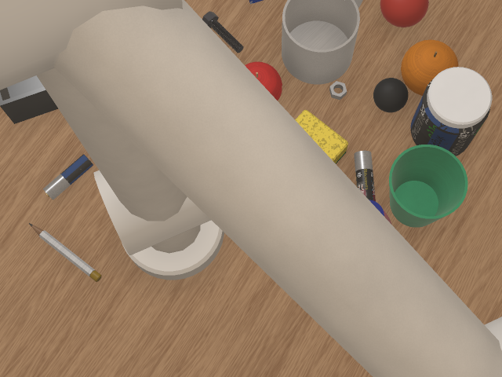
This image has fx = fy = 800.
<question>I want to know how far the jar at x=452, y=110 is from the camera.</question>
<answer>roughly 0.882m</answer>
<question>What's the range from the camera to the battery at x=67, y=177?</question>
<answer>roughly 0.967m</answer>
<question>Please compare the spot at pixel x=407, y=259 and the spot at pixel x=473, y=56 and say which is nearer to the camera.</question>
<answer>the spot at pixel x=407, y=259</answer>
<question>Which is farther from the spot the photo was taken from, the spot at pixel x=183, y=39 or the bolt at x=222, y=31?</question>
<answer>the bolt at x=222, y=31</answer>
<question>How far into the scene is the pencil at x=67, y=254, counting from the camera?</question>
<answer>roughly 0.947m</answer>
